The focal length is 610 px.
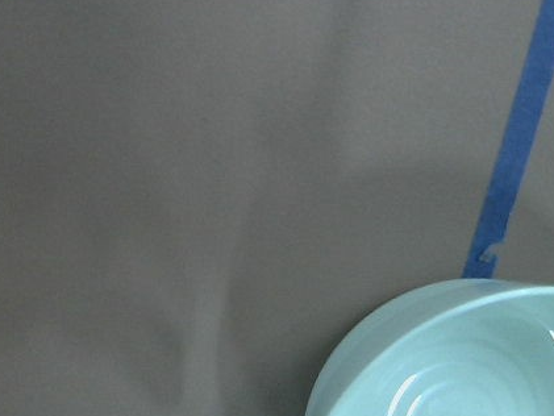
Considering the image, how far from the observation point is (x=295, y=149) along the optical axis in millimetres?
186

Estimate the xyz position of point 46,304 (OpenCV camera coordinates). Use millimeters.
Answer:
(-70, 29, 186)

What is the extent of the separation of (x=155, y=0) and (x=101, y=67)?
0.082ft

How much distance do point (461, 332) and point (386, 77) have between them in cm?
8.4

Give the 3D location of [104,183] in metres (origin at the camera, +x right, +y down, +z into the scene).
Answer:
(-0.052, -0.007, 0.183)

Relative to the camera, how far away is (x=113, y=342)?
19.0cm

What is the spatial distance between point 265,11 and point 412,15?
45 mm

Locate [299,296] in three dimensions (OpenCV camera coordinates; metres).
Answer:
(0.007, 0.028, 0.194)

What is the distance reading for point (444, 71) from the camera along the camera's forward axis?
18.7 centimetres

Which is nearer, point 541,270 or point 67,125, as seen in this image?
point 67,125

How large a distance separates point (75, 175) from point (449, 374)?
13.2 cm

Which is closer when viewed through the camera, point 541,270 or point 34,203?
point 34,203

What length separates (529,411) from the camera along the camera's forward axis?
0.203 metres

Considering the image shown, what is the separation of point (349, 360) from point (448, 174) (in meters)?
0.066

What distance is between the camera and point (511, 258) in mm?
199

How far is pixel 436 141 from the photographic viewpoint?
190 millimetres

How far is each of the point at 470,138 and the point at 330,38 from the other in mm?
54

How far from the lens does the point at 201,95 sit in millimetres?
182

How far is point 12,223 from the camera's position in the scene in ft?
0.595

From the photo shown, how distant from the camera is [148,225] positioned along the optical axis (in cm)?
18.5
